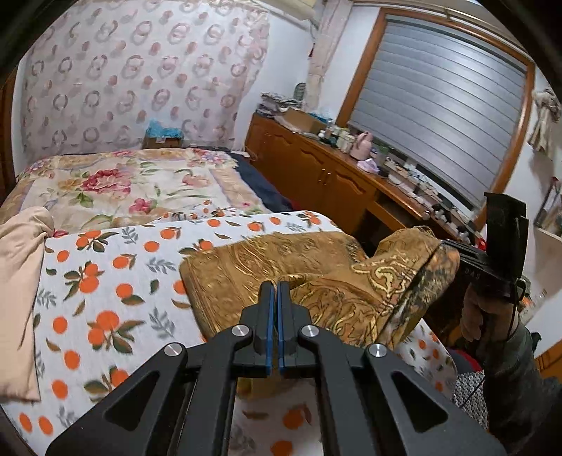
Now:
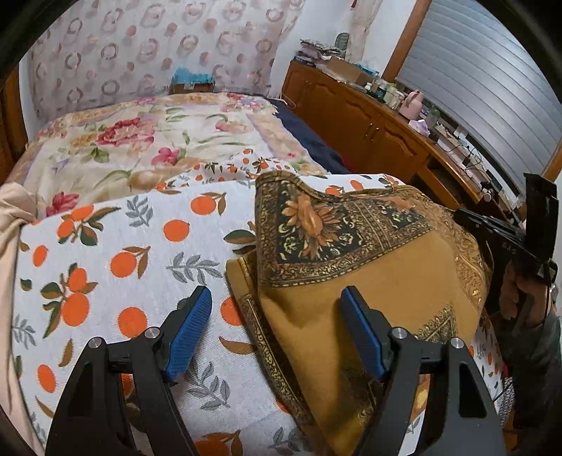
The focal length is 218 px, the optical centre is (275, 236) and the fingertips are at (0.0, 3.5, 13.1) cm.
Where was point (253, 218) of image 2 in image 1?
[196, 241]
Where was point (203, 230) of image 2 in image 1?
[167, 247]
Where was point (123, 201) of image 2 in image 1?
[120, 229]
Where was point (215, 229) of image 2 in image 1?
[173, 247]
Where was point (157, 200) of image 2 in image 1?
[140, 230]
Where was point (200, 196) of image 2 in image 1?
[166, 229]
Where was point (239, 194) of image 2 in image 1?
[188, 228]
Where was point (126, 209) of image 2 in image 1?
[122, 234]
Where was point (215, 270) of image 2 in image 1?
[172, 267]
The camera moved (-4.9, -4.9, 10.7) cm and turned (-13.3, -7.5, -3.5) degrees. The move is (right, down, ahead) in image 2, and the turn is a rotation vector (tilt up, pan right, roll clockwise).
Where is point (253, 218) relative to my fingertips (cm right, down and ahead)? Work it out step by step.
Match in image 1: (196, 241)
Lens distortion: small
Corrected for the turn = (196, 241) rotated by (13.3, 7.5, 3.5) degrees = (227, 186)
Disparity in y = 186 - 218 = -32 px
Pixels from centre = 186 - 236 = -50 px
Depth = (focal length * move down - pixels from centre * move ahead) / disparity = (218 * (-4.9) - (-50) * 10.7) / (-32) = (-1068.2 - (-535)) / (-32) = -533.2 / (-32) = 16.7 cm
Right of the camera = (x - centre x) * depth / focal length = (253 - 275) * 16.7 / 218 = -1.7 cm
Down from the camera = (y - centre y) * depth / focal length = (218 - 236) * 16.7 / 218 = -1.4 cm
From the fingertips = (right, down, depth) - fingertips = (-1.7, -1.4, 16.7) - (0.0, 3.5, 13.1) = (-1.7, -4.9, 3.6) cm
Between the fingers? no
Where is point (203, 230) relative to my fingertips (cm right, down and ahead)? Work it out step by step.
Match in image 1: (167, 247)
Lens distortion: small
Corrected for the turn = (167, 247) rotated by (13.3, 7.5, 3.5) degrees = (200, 191)
Disparity in y = 191 - 230 = -39 px
Pixels from centre = 191 - 236 = -45 px
Depth = (focal length * move down - pixels from centre * move ahead) / disparity = (218 * (-4.9) - (-45) * 10.7) / (-39) = (-1068.2 - (-481.5)) / (-39) = -586.7 / (-39) = 15.0 cm
Right of the camera: about -5.2 cm
Down from the camera: about -0.4 cm
From the fingertips = (right, down, depth) - fingertips = (-5.2, -0.4, 15.0) - (0.0, 3.5, 13.1) = (-5.2, -3.9, 1.9) cm
Between the fingers? no
